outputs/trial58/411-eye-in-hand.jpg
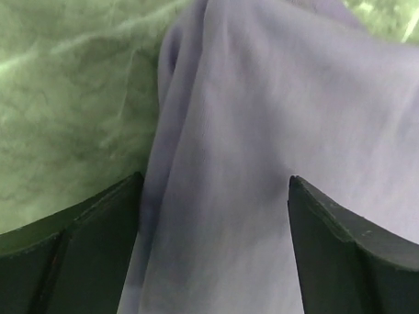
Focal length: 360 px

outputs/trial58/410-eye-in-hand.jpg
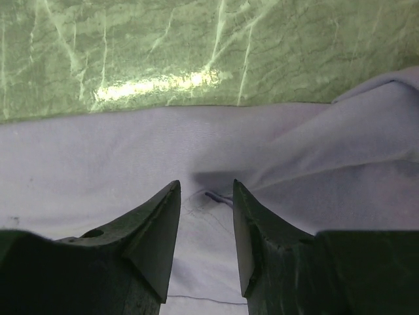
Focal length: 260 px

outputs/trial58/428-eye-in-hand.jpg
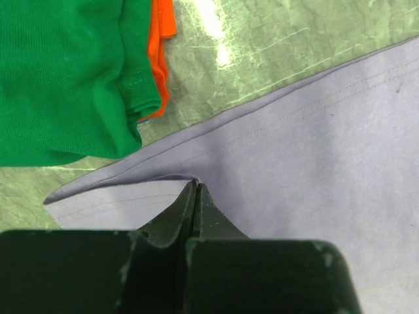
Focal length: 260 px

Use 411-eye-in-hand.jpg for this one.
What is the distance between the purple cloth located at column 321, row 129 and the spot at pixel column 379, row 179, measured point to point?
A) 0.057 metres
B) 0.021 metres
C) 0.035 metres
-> A
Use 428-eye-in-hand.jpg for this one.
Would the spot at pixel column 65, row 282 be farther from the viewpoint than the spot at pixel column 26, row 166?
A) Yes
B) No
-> B
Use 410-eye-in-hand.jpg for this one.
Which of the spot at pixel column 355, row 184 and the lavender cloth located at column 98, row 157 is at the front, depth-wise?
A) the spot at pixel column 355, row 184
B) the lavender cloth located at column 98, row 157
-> A
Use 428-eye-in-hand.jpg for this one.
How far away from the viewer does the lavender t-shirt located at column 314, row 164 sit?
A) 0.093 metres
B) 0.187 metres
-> B
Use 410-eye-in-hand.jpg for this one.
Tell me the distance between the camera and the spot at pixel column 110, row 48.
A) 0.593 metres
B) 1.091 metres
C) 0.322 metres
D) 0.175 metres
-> D
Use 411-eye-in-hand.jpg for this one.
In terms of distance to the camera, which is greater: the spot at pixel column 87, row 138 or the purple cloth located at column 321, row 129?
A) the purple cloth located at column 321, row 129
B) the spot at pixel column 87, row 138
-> A
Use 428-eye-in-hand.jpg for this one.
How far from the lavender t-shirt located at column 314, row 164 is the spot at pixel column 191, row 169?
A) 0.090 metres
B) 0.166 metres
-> A
